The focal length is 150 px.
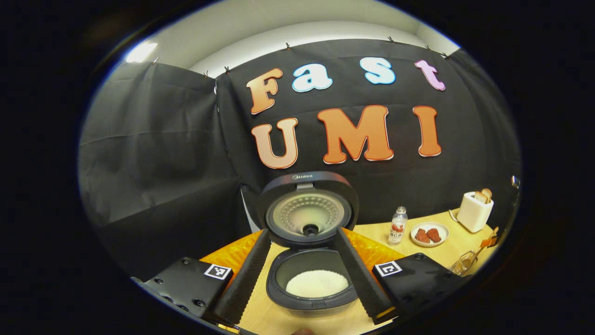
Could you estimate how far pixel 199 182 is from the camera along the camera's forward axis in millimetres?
719

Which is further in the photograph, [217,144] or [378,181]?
[217,144]

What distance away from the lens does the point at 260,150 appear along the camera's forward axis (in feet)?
2.98

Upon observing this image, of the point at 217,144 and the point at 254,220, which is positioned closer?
the point at 217,144

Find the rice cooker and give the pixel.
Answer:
[308, 291]

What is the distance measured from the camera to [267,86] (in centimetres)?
79.2

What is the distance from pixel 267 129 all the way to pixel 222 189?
0.52 m

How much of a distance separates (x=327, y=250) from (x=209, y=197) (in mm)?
741

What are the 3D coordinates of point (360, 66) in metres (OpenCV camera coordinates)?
(0.335, -0.623, 0.565)

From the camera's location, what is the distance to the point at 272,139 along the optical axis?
2.783 feet

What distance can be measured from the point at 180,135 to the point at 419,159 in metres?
1.27

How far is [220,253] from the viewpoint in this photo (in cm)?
8.9

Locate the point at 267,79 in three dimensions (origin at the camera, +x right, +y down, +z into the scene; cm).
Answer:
(-19.9, -65.9, 78.7)

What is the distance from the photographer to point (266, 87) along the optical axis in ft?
2.60

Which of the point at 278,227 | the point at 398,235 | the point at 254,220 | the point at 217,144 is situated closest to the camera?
the point at 278,227

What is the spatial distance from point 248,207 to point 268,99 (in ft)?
2.87

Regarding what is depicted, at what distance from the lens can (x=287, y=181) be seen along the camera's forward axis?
0.28 m

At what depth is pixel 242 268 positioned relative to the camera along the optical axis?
73 mm
